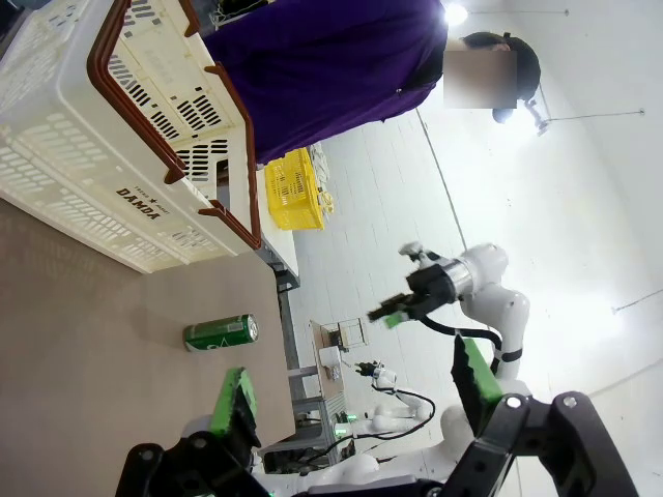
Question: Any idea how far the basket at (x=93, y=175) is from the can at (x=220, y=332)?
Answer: About 39 cm.

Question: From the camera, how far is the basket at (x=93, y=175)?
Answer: About 31 cm.

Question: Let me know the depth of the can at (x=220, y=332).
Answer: About 63 cm.

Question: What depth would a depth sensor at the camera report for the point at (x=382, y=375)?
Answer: About 275 cm.

